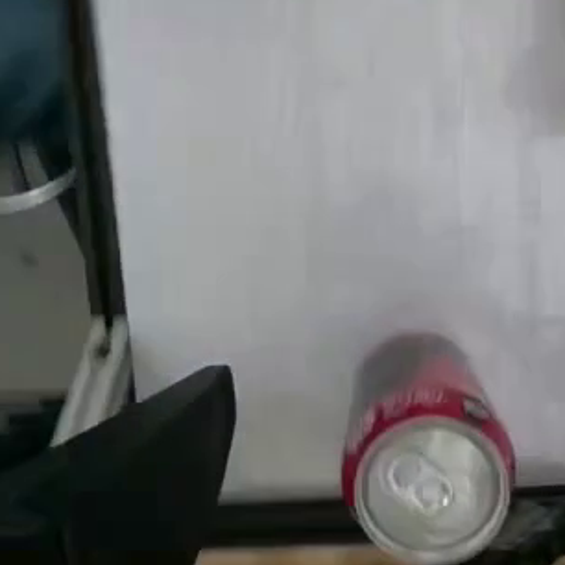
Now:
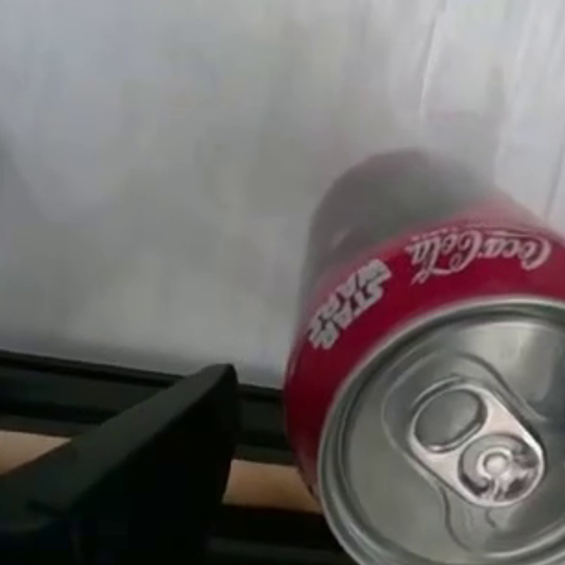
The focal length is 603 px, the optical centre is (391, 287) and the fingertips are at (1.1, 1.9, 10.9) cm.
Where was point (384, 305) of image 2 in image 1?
[373, 434]
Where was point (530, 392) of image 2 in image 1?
[438, 457]
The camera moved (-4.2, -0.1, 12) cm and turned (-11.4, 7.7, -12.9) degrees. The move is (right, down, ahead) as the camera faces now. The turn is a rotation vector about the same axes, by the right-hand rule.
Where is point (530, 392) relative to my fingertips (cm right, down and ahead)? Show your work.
Match in image 1: (438, 457)
Lens distortion: small
Corrected for the turn = (438, 457) rotated by (11.4, -7.7, 12.9) degrees = (332, 331)
Shift in x = 332 - 530 = -198 px
Pixels from centre = 332 - 391 = -59 px
Depth = (focal length * move right - pixels from centre * move ahead) / shift = (603 * (-4.2) - (-59) * 12) / (-198) = (-2532.6 - (-708)) / (-198) = -1824.6 / (-198) = 9.2 cm
Right of the camera = (x - centre x) * depth / focal length = (530 - 391) * 9.2 / 603 = 2.1 cm
Down from the camera = (y - centre y) * depth / focal length = (392 - 287) * 9.2 / 603 = 1.6 cm
From the fingertips = (right, down, depth) - fingertips = (2.1, 1.6, 9.2) - (1.1, 1.9, 10.9) = (1.0, -0.3, -1.7) cm
Is that point where the fingertips would close? yes
